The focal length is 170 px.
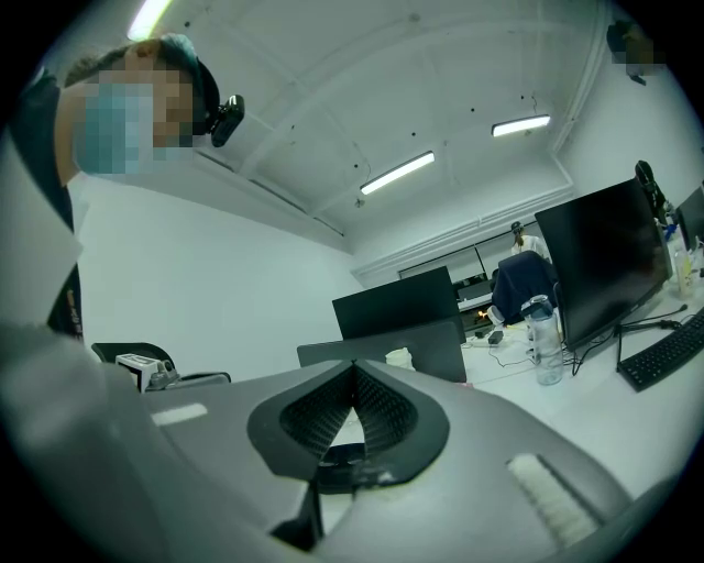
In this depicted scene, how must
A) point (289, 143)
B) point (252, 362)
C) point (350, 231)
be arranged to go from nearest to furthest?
point (252, 362), point (289, 143), point (350, 231)

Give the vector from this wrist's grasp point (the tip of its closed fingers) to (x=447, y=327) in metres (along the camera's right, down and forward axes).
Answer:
(0.327, 0.113, 0.413)

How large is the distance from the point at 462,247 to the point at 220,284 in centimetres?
387.5

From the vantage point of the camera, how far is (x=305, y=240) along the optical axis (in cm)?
271.8

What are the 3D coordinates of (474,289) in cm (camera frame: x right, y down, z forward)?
(221.9, 19.4, 267.5)

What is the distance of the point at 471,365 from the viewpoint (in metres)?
0.601

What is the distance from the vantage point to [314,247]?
283.9 cm

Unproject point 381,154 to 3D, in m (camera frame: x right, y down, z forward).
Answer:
(0.426, -1.994, 2.269)

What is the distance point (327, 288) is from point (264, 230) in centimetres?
129.1

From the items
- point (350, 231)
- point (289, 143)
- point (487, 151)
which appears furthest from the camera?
point (350, 231)

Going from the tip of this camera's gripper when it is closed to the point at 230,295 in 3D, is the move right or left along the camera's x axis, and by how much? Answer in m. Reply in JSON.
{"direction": "left", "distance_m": 1.182}

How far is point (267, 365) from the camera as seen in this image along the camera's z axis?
4.559 feet

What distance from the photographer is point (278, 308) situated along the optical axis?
1.786 metres

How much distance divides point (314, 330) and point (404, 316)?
1.595m

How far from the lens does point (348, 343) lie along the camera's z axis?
2.376 ft

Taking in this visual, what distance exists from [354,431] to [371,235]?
359.3 centimetres

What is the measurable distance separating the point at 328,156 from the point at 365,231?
6.100 feet

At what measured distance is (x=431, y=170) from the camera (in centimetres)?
258.7

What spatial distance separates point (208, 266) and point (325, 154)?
2.215m

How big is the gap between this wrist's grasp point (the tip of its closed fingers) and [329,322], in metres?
2.354

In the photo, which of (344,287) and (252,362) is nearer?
(252,362)

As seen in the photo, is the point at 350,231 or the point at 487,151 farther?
the point at 350,231

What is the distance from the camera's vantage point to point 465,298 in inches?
108.85

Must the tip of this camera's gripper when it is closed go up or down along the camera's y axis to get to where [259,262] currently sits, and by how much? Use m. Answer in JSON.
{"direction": "up", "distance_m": 0.254}

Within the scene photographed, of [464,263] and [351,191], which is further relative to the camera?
[464,263]

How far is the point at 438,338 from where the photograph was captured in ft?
1.742

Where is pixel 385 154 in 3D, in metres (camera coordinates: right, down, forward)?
(0.497, -1.999, 2.268)
